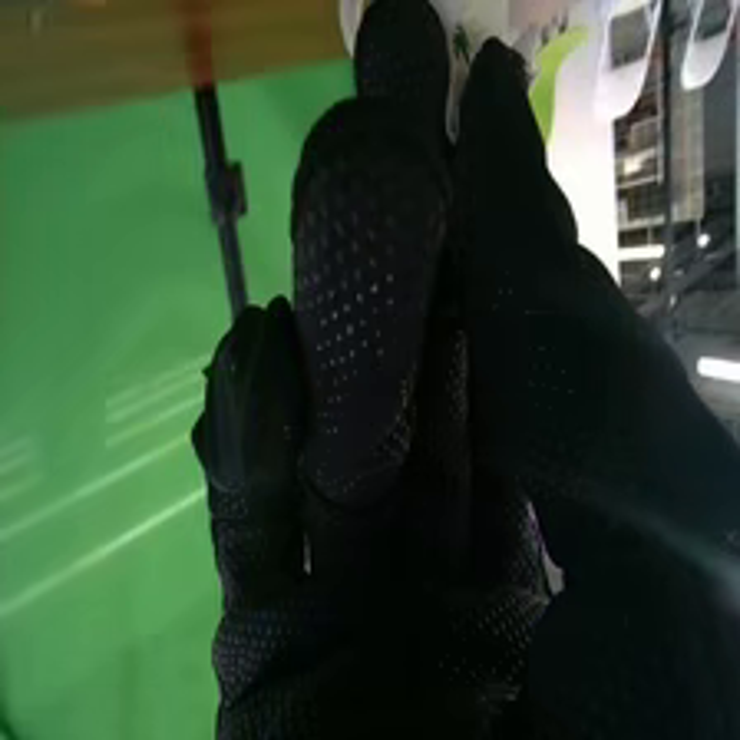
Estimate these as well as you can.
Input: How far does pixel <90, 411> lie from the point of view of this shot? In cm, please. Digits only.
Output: 101.2
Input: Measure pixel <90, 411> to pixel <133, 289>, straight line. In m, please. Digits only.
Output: 0.218
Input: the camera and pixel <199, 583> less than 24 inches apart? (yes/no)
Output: No.
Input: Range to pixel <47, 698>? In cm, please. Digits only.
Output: 101.1
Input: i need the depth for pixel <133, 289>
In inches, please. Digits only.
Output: 40.9
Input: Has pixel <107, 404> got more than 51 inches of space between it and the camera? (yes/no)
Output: No.
